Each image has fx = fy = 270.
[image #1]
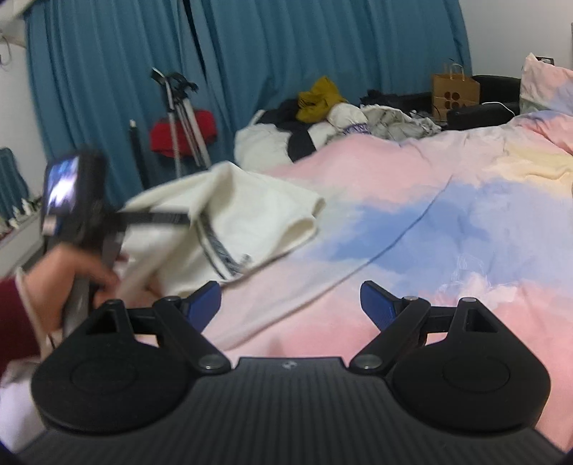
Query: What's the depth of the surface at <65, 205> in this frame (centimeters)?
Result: 17.0 cm
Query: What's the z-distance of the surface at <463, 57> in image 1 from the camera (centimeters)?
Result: 119.3 cm
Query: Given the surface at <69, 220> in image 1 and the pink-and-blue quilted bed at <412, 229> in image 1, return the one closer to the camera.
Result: The surface at <69, 220> in image 1
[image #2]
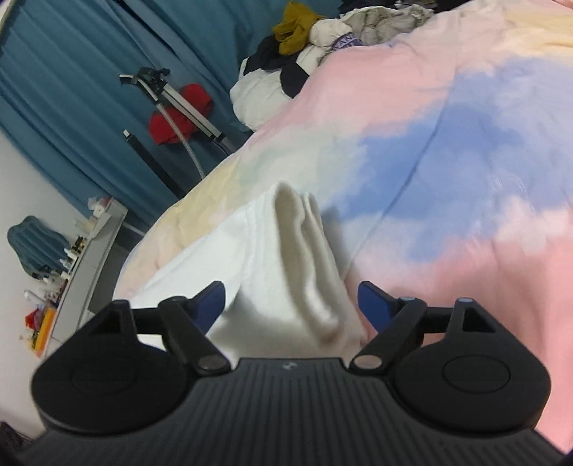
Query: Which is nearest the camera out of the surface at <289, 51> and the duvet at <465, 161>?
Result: The duvet at <465, 161>
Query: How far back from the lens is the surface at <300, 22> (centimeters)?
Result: 88.7 cm
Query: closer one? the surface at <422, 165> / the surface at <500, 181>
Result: The surface at <500, 181>
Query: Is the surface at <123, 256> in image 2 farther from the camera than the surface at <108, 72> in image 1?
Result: Yes
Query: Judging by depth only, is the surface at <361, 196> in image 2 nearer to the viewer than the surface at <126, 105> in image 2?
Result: Yes
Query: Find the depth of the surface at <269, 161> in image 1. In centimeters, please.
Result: 108.2 cm
